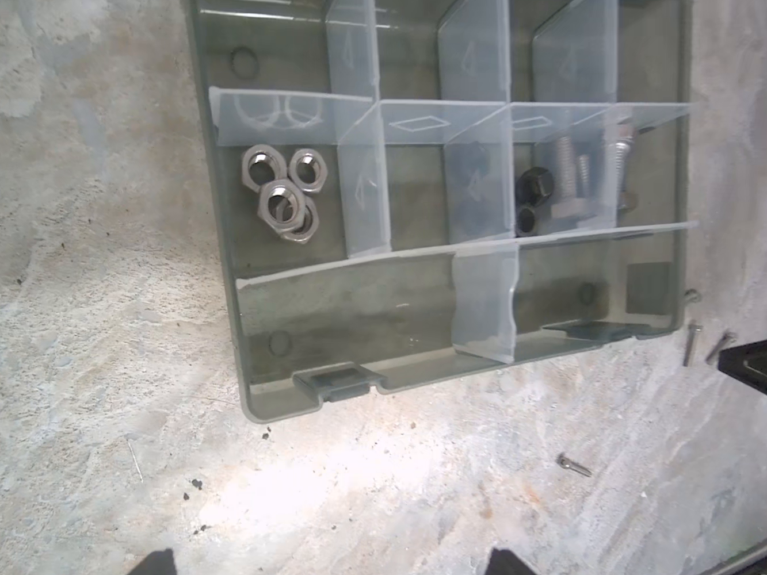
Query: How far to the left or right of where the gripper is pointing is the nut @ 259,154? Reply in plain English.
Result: That's 4 cm left.
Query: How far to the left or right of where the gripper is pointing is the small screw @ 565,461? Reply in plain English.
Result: That's 19 cm right.
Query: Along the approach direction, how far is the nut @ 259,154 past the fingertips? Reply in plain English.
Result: Roughly 16 cm.
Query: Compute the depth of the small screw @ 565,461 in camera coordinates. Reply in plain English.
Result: 31 cm or so.
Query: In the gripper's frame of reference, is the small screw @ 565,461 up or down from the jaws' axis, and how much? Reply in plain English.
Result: The gripper should go 13 cm down.
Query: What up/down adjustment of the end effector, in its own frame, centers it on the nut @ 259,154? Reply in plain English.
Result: You'd move 8 cm up.
